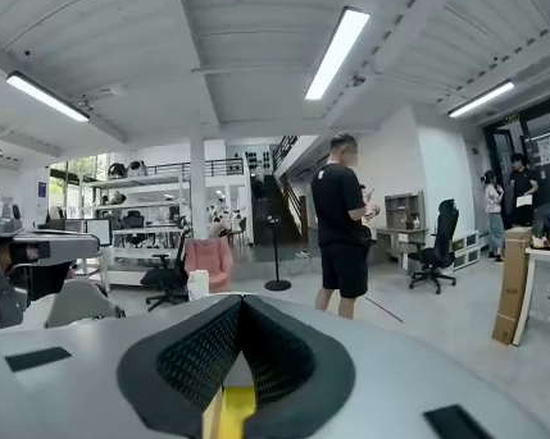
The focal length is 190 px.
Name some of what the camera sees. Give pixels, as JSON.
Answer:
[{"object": "yellow box", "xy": [231, 424]}]

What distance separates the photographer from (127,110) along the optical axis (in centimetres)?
220.5

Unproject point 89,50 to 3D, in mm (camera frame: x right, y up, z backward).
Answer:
(-1762, 1655, -949)

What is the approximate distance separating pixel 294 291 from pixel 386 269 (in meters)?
1.773

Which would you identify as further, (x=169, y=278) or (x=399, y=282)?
(x=399, y=282)

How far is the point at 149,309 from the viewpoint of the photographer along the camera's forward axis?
201.1cm

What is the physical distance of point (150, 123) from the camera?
2.758m

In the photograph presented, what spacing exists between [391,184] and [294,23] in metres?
3.183

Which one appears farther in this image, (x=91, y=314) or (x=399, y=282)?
(x=399, y=282)

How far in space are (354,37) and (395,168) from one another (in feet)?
9.057

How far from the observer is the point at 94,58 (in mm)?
1070

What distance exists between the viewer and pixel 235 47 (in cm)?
153.4

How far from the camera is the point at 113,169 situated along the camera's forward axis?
2.785 metres

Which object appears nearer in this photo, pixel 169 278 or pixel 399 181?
pixel 169 278

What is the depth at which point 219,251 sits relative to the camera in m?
2.663

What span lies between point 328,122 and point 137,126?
138.50 inches

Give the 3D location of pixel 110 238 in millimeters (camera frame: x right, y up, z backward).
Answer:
(-2615, -369, -2479)

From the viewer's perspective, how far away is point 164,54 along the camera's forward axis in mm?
1389
